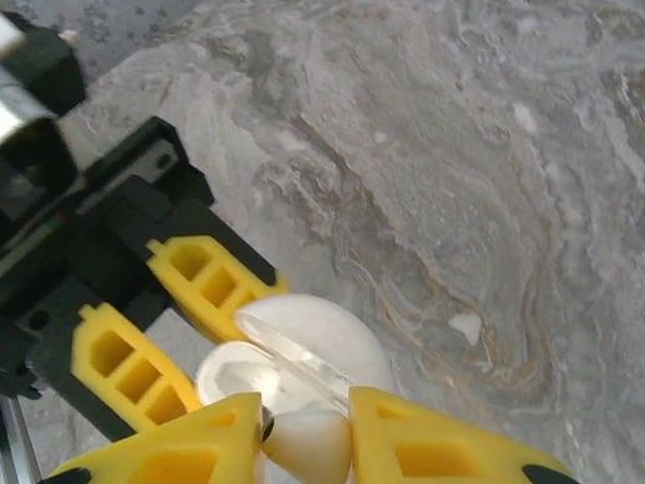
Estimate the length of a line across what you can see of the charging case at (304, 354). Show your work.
Real size ≈ 4.6 cm
Opposite edges: (209, 354), (384, 354)
Size in pixels = 384 - 209 = 175 px
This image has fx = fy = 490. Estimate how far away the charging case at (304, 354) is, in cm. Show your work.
Distance from the camera = focal length × real size / size in pixels = 490 × 4.6 / 175 = 12.9 cm
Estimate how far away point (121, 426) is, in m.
0.13
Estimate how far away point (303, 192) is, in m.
0.41
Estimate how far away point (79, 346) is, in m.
0.13
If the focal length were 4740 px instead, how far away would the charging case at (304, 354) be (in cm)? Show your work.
Distance from the camera = focal length × real size / size in pixels = 4740 × 4.6 / 175 = 124.6 cm
